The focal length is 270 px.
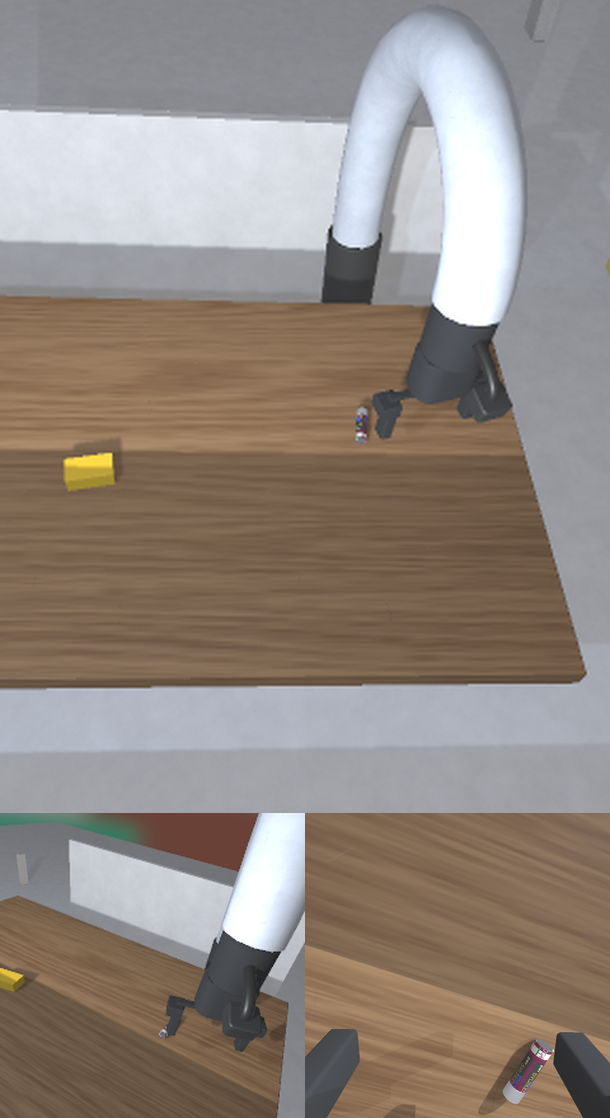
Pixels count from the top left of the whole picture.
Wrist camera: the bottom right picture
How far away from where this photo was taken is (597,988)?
18.7cm

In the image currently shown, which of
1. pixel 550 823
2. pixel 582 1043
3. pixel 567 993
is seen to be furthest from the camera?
pixel 567 993

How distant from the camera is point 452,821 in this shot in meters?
0.154

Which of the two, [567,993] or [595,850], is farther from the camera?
[567,993]

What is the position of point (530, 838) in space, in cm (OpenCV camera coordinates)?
(4.3, -7.5, 15.8)

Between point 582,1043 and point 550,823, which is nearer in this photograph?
point 582,1043

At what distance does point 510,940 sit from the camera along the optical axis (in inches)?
6.90

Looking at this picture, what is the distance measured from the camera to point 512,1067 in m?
0.204

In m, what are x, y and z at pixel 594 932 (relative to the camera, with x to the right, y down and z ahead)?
(0.090, -0.022, 0.175)

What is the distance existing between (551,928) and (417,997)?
101 millimetres

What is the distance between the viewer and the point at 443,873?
0.162 meters

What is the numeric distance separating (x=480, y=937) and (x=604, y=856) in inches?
3.51

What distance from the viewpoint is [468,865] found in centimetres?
16.1

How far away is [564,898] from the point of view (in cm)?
16.8

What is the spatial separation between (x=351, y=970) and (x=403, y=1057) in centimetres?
7.5

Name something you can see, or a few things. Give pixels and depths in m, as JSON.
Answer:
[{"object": "battery", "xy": [527, 1070], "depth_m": 0.190}]

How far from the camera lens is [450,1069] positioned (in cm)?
20.3

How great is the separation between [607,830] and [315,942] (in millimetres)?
192
